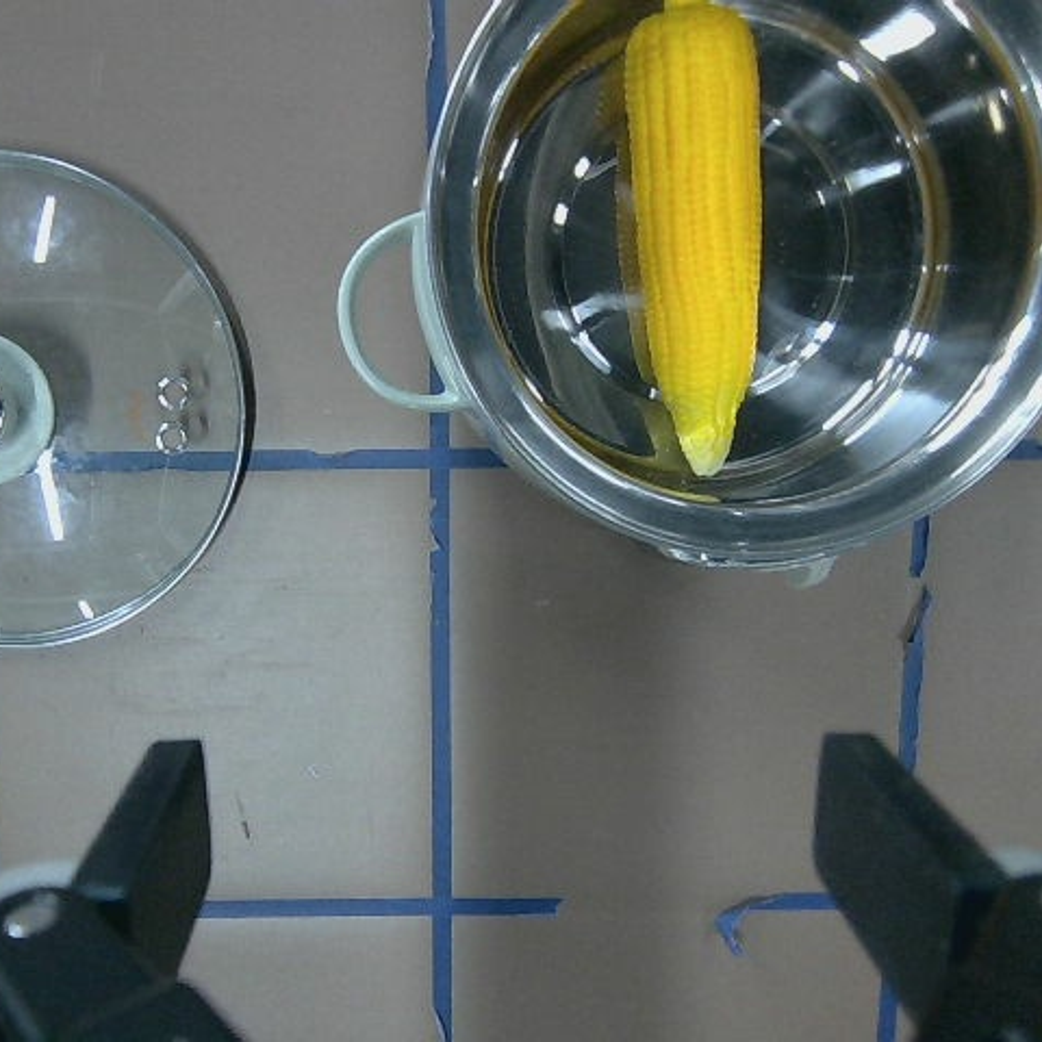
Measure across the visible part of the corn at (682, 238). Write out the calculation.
True size ≈ 4.9 cm
Opposite edges: (635, 241), (761, 234)
Apparent size = √((761 − 635)² + (241 − 234)²) = 126 px
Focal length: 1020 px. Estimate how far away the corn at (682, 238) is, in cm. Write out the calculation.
Depth = focal length × true size ÷ apparent size = 1020 × 4.9 ÷ 126 = 39.7 cm
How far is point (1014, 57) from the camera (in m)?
0.349
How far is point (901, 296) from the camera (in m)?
0.424
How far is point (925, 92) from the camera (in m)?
0.390
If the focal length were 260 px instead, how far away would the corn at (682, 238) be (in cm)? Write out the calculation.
Depth = focal length × true size ÷ apparent size = 260 × 4.9 ÷ 126 = 10.1 cm
